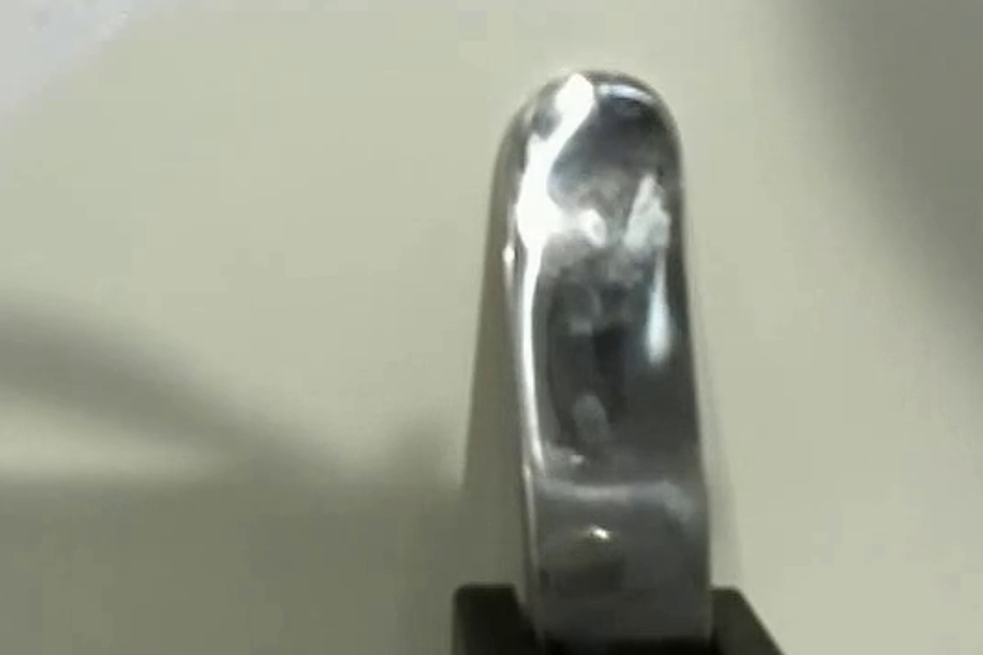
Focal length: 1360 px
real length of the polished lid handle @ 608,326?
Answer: 6.4 centimeters
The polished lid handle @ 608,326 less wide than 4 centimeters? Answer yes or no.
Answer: Yes
